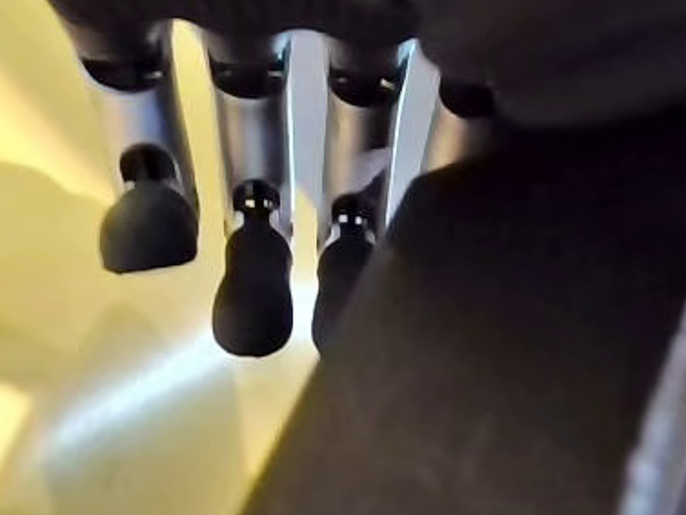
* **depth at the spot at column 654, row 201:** 4.7 centimetres.
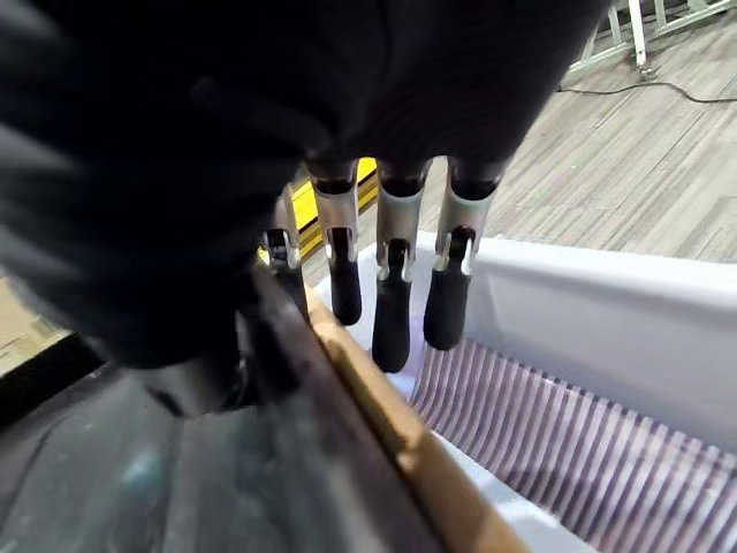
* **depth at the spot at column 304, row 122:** 6.0 centimetres.
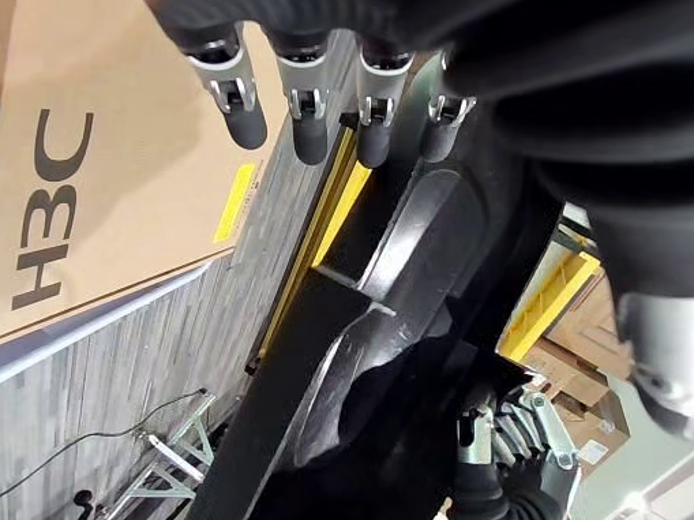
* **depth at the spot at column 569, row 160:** 6.3 centimetres.
